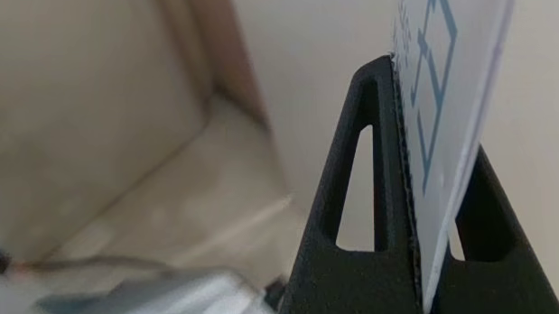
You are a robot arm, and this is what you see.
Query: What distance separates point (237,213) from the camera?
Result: Somewhere near 1.109 meters.
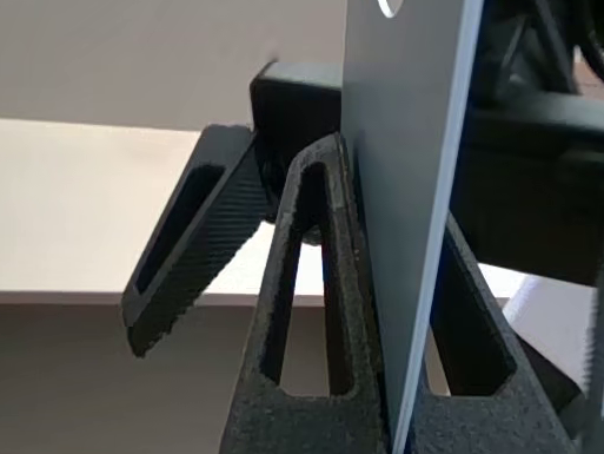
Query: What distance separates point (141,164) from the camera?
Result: Somewhere near 1.231 meters.
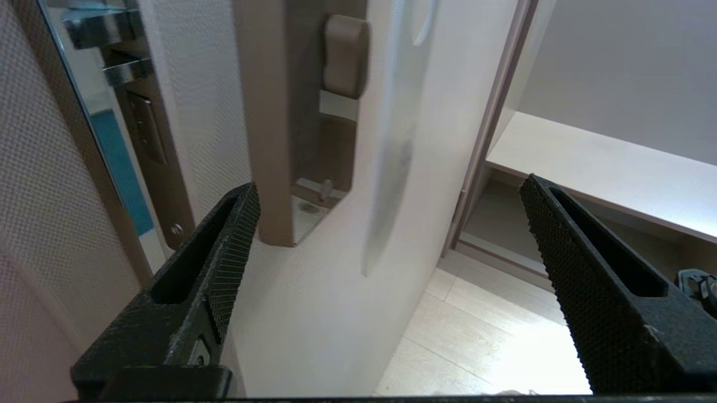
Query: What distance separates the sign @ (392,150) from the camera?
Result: Somewhere near 0.393 meters.
